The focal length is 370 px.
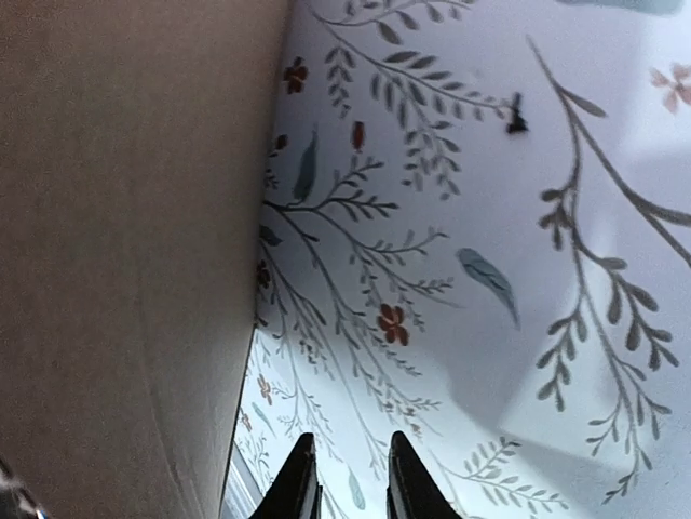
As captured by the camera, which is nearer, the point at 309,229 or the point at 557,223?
the point at 557,223

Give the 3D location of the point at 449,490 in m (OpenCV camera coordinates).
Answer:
(0.035, 0.080, 0.106)

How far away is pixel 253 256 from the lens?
0.568 feet

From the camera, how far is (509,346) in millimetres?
85

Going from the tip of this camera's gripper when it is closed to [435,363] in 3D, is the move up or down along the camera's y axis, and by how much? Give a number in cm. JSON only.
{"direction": "up", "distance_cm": 2.1}

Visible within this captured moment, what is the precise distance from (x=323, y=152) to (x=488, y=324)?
8.3cm

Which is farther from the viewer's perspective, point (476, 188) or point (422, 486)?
point (476, 188)

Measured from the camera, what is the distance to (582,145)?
6.5cm

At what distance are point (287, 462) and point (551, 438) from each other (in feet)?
0.217

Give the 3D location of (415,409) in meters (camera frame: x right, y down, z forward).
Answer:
(0.022, 0.050, 0.114)

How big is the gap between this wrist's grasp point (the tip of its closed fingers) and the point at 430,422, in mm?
30

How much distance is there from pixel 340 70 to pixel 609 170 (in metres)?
0.093

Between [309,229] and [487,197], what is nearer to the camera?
[487,197]

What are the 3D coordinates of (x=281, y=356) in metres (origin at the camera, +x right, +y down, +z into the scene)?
(-0.034, 0.050, 0.181)

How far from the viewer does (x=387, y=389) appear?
0.405 ft

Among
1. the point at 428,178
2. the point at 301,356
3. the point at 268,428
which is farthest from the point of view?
the point at 268,428

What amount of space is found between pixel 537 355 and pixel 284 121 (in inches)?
5.10

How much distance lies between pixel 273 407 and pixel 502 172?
18.0 cm

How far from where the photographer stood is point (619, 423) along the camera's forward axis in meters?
0.063

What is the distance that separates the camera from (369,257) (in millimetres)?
121

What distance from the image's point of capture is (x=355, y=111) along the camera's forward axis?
0.115 meters

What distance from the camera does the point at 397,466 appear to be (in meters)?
0.074

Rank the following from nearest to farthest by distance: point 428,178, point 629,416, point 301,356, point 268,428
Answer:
point 629,416 → point 428,178 → point 301,356 → point 268,428

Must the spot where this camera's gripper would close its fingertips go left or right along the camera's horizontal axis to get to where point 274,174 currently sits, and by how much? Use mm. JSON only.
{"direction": "left", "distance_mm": 34}

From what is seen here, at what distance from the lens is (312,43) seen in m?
0.127

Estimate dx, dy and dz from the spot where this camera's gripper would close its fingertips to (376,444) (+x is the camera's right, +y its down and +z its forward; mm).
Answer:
(10, 21, 39)

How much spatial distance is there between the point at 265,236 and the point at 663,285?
0.159 meters
